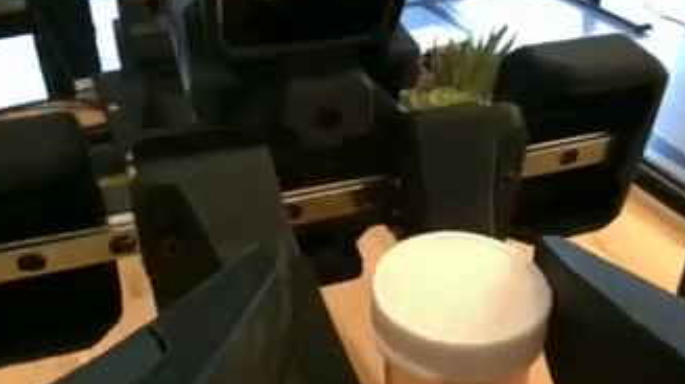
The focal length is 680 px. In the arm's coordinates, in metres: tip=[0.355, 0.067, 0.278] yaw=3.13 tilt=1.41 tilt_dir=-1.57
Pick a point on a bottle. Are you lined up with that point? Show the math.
Bottle: at (458, 320)
Where the gripper would land if it went straight down: (421, 264)
Error right in the picture ≈ 0.004 m
Error up in the picture ≈ -0.014 m
Picture right, in the arm's axes = (cos(yaw), sin(yaw)) = (cos(3.13), sin(3.13)) = (-1.000, 0.012)
Picture up, in the arm's axes = (-sin(yaw), cos(yaw)) = (-0.012, -1.000)
Move = error right * picture right + error up * picture up = 0.004 * (-1.000, 0.012) + (-0.014) * (-0.012, -1.000) = (-0.004, 0.014) m
Target = tip + move = (0.355, 0.067) + (-0.004, 0.014) = (0.351, 0.081) m
Length of the move = sqrt((-0.004)^2 + 0.014^2) = 0.015 m
Lined up (within 0.02 m)? 0.015 < 0.02, so yes
